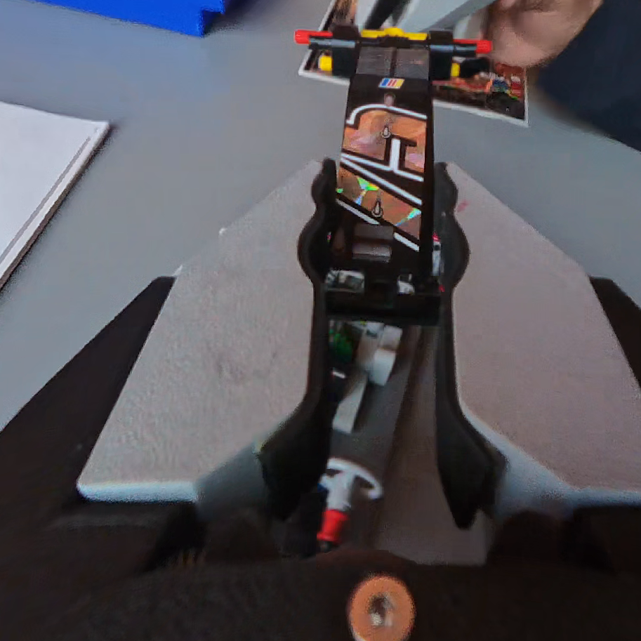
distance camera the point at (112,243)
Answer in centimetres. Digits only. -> 28.4
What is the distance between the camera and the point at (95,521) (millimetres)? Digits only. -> 69
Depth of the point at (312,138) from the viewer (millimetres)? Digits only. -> 333
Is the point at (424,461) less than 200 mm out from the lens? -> no
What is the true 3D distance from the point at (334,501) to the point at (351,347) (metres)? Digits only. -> 0.079
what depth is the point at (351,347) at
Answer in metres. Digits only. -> 0.247
